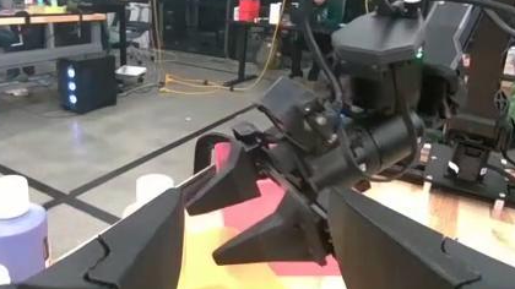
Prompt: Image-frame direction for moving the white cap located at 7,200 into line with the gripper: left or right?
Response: right

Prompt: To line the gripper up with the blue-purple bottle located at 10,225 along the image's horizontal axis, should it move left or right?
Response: left

